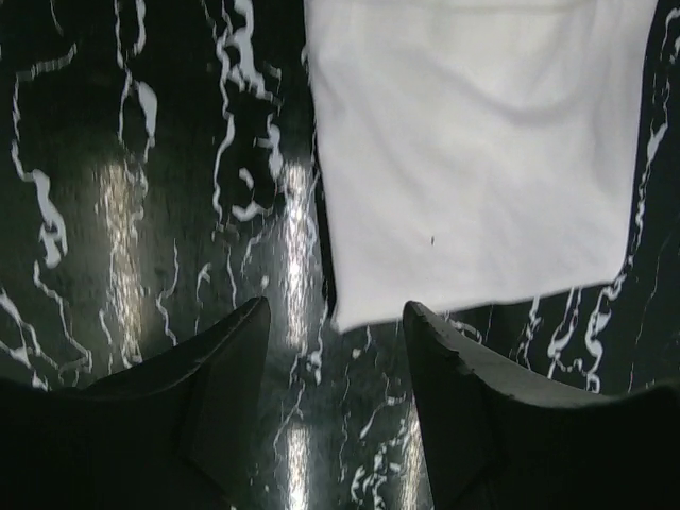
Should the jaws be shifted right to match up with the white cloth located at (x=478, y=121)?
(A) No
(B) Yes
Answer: B
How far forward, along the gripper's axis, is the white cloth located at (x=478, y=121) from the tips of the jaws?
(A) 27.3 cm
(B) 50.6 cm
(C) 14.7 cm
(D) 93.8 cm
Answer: C
